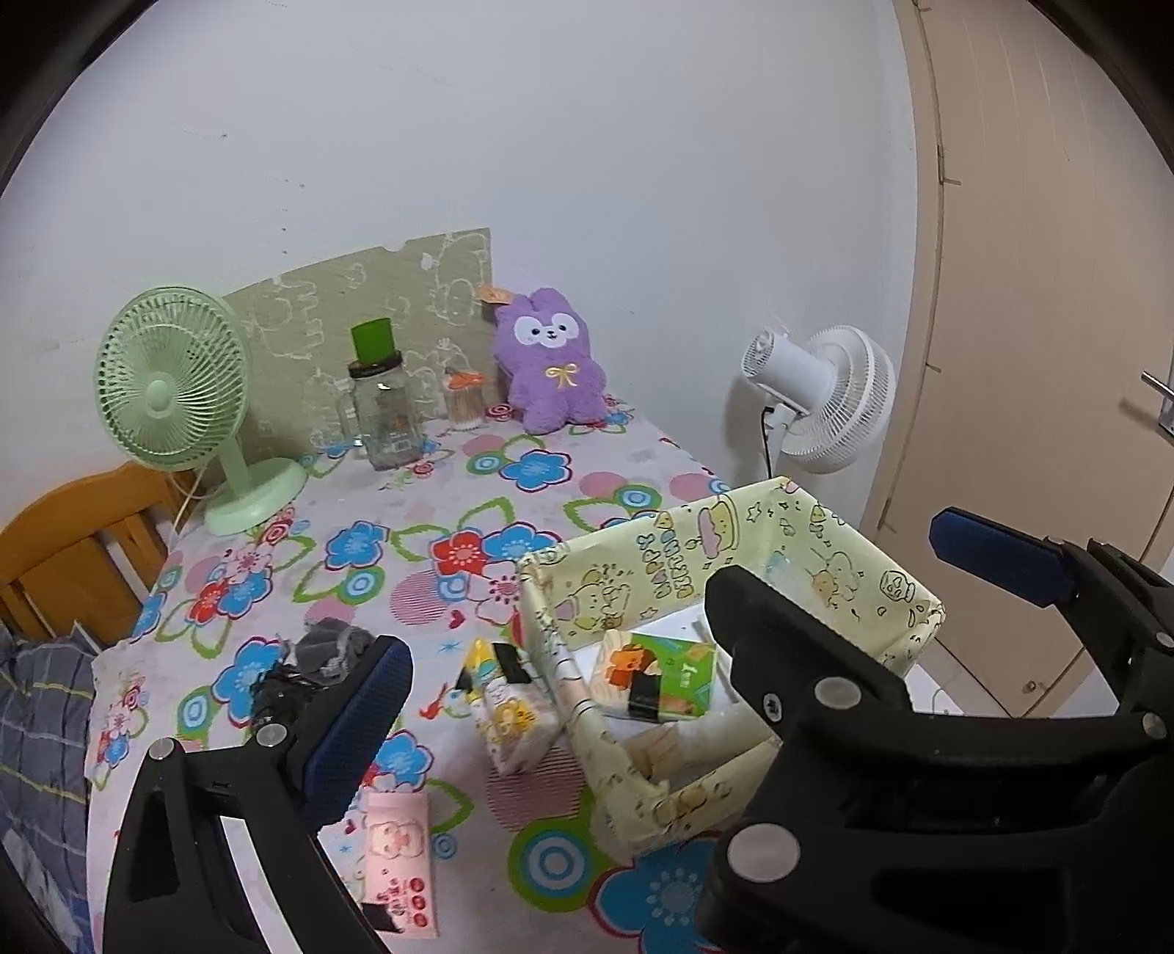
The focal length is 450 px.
**Which side of the white fan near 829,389, right or left from the camera's view, is farther from the green cap near 373,339 for a hand to reach in?
Options: left | right**
right

**Which appears later when sweeping across the photo from left to right, the purple plush or the white fan?
Options: the purple plush | the white fan**
the white fan

**Leaving out the nearer of the white fan and the green cap near 373,339 to the camera, is the white fan the one left?
Options: yes | no**
yes

